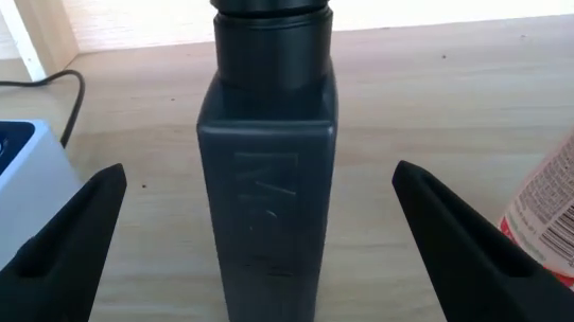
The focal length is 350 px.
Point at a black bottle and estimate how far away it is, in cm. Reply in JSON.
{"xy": [266, 121], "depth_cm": 7.9}
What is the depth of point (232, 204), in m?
0.094
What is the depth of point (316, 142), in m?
0.078
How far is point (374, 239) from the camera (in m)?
0.182
